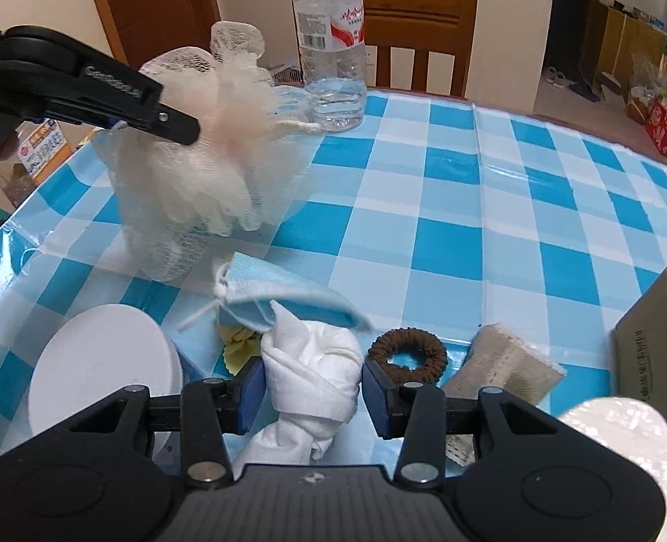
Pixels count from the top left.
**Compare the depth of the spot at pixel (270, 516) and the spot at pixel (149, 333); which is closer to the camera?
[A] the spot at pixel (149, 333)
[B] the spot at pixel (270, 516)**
B

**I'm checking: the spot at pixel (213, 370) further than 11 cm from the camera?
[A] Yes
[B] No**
A

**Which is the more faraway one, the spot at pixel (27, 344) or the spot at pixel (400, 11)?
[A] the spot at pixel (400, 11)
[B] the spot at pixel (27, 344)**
A

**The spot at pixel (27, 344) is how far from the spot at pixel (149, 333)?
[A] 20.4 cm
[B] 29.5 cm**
A

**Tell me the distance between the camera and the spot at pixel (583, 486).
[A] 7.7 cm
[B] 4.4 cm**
B

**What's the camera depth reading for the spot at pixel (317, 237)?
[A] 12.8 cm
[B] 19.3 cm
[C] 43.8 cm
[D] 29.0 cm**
D

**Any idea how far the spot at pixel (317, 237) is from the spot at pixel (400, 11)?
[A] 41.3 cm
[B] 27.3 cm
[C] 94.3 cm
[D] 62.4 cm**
D

